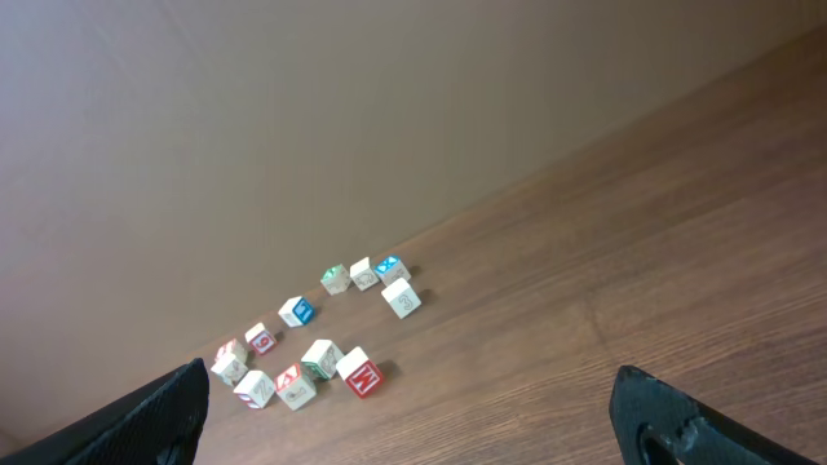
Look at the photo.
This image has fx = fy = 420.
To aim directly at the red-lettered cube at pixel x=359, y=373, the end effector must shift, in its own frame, down.
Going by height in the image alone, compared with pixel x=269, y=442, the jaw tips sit higher.
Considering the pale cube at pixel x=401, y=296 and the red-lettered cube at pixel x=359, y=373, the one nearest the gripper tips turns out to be the red-lettered cube.
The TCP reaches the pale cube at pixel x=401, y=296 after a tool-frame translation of 0.011 m to the left, 0.184 m down and 0.316 m forward.
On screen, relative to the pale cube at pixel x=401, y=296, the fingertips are lower.
